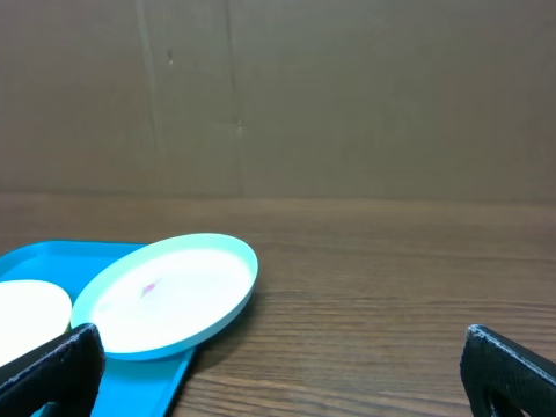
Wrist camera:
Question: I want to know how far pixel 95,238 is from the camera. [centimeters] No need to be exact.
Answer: Roughly 53 cm from the viewpoint.

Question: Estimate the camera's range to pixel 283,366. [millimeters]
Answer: The depth is 319 mm.

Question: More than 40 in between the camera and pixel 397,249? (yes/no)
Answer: no

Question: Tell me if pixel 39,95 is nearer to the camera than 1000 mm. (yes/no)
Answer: yes

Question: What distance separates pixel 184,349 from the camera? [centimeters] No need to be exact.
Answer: Depth: 32 cm.

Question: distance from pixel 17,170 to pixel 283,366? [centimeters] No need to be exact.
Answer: Approximately 68 cm.

